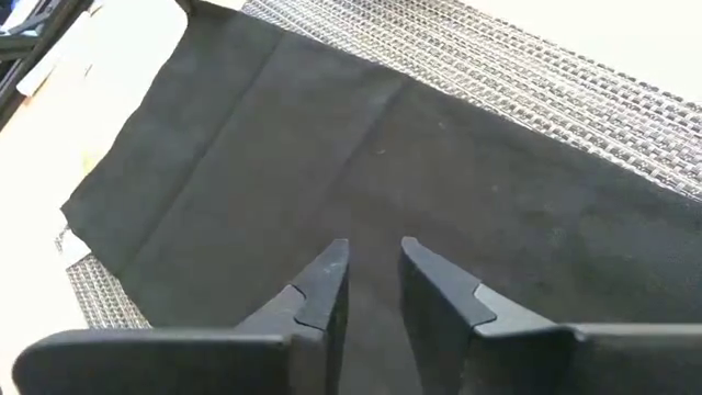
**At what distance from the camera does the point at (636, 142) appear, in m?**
0.170

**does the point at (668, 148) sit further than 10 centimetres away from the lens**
yes

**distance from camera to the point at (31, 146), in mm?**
397

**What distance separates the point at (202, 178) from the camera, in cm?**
27.8

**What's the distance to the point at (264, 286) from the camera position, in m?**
0.230

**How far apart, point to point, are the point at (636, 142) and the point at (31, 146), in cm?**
54.4

